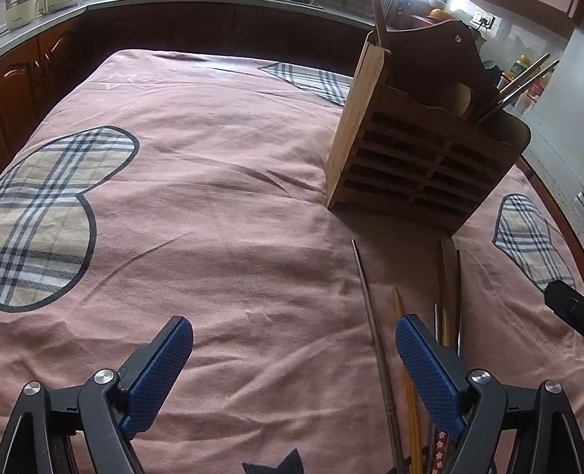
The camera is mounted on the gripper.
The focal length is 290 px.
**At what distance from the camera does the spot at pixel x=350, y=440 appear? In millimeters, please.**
130 mm

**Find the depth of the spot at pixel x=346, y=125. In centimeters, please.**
22 cm

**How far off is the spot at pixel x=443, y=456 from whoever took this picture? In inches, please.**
5 in

